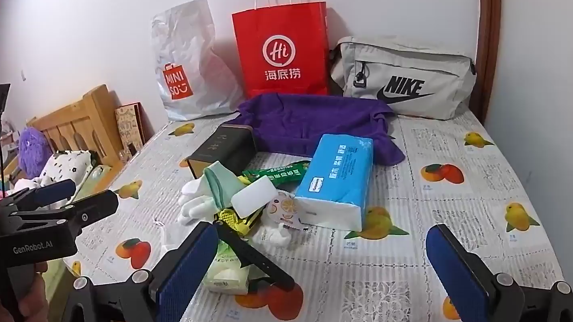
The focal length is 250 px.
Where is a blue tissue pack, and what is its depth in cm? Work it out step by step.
Position in the image: (333, 189)
Opposite edges: (304, 176), (367, 186)
Apparent span = √((367 - 304)² + (186 - 176)²) = 64 px
Physical span ≈ 8.8 cm
Distance from the camera = focal length × physical span / apparent span = 250 × 8.8 / 64 = 34.4 cm
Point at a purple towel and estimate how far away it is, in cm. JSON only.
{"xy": [288, 124], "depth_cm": 56.8}
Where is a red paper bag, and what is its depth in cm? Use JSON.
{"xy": [281, 42], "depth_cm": 57.0}
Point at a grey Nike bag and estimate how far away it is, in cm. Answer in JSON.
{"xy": [420, 80], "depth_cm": 53.5}
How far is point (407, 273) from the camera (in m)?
0.264
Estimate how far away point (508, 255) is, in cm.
25.0
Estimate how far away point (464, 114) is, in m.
0.593
